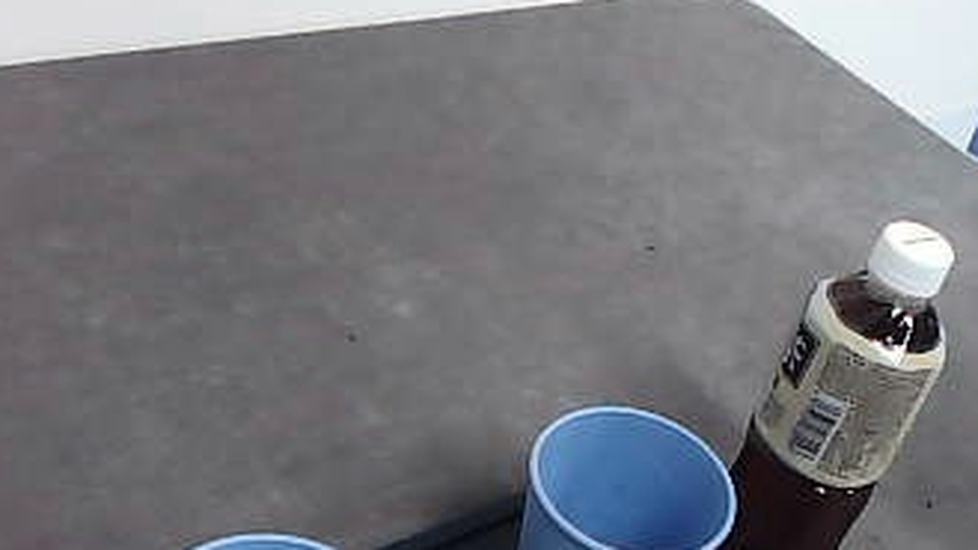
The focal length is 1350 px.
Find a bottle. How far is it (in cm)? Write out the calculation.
Pixel: (857, 370)
Opposite edges: (766, 395), (893, 454)
Apparent size = sqrt((893 - 766)^2 + (454 - 395)^2) = 140 px
Physical size ≈ 6.0 cm
Depth = focal length * physical size / apparent size = 1350 * 6.0 / 140 = 57.9 cm
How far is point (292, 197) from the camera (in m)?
0.804
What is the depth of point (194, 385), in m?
0.662
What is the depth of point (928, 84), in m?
1.722
